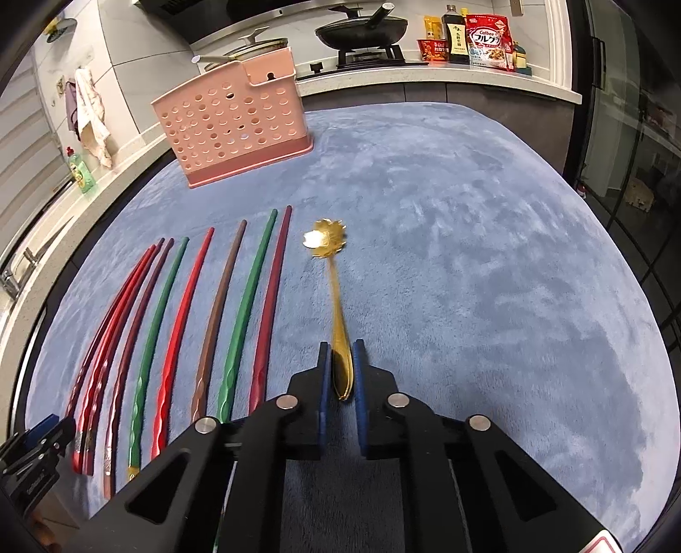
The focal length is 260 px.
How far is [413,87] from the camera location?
1.763 ft

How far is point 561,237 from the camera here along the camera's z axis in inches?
5.81

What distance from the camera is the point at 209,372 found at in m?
0.129

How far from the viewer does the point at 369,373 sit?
94 mm

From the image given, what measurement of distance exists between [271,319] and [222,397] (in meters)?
0.052

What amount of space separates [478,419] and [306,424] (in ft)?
0.169

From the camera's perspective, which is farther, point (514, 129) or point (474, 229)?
point (514, 129)

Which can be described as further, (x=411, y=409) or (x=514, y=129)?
(x=514, y=129)

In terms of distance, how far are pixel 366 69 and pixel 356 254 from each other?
69.9 cm

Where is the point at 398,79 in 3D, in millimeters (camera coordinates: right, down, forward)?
(143, -532, 514)

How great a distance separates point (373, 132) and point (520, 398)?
1.112ft

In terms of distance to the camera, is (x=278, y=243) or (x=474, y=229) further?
(x=278, y=243)

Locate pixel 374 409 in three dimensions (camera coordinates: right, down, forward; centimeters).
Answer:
(1.0, 3.9, 7.6)

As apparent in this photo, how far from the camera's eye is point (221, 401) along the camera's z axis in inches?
4.53

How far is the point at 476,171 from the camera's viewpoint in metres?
0.214

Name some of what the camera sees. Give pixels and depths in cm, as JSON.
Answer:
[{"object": "tabletop", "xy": [468, 264], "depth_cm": 14.8}, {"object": "pink perforated caddy", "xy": [230, 127], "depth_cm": 25.5}, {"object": "gold spoon", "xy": [336, 306], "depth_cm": 14.5}]

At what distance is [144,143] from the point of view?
1.910ft

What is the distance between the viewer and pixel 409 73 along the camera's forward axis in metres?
0.499
